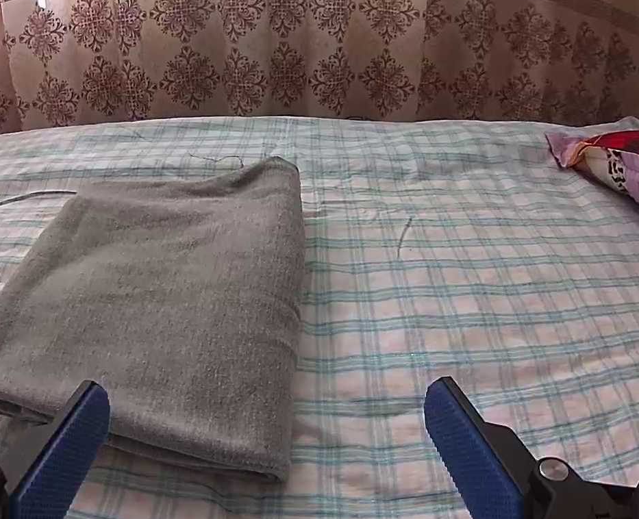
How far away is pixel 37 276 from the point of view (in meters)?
0.263

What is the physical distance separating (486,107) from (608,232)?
0.546 metres

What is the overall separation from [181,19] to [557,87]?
878mm

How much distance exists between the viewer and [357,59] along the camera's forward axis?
32.76 inches

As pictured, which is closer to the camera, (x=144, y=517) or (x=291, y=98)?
(x=144, y=517)

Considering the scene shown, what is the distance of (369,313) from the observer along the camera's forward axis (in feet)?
1.052

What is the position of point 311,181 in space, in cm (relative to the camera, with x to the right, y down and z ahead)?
(-0.9, -9.0, 48.6)

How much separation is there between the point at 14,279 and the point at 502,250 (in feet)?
1.386

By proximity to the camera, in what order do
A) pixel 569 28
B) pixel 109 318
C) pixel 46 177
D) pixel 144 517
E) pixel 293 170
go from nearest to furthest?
1. pixel 144 517
2. pixel 109 318
3. pixel 293 170
4. pixel 46 177
5. pixel 569 28

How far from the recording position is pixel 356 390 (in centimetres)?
26.6

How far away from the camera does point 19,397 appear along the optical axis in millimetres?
190

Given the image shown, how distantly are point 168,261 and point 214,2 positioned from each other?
2.270 ft

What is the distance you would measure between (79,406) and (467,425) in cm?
9.5

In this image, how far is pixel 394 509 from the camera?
20.2 cm

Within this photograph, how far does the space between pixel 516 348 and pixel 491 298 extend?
5.4 cm

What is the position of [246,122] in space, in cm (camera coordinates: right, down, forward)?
(-10.5, -20.6, 60.4)

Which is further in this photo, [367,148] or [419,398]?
[367,148]

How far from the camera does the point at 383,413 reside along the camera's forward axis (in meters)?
0.253

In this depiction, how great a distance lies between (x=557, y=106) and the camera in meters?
0.884

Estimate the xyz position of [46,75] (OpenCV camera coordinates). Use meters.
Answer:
(-0.556, -0.392, 0.683)

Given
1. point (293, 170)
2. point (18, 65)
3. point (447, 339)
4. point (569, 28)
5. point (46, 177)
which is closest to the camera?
point (447, 339)

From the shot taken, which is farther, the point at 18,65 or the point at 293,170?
the point at 18,65

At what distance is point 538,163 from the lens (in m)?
0.528
